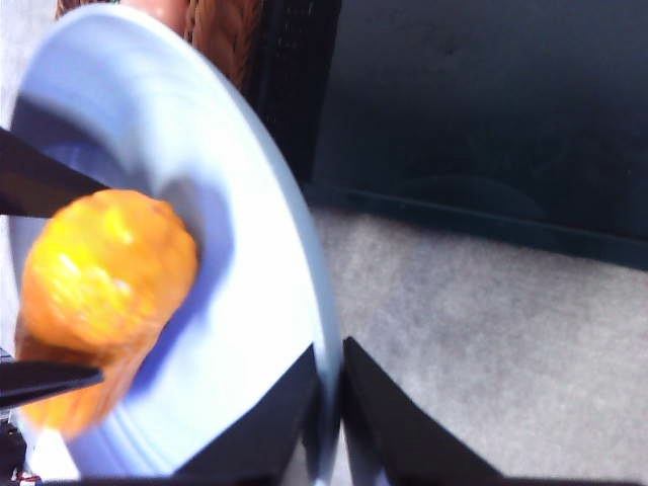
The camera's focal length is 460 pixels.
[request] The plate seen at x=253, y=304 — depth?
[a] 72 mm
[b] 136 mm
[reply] b
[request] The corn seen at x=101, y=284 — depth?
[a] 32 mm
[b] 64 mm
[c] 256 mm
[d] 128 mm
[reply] d
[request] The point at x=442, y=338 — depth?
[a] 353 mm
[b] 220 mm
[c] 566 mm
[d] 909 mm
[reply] b
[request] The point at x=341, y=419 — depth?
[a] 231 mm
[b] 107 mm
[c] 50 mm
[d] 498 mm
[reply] b
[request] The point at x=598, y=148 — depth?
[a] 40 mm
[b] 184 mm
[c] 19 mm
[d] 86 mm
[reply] b
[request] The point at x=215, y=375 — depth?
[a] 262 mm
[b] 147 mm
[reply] b
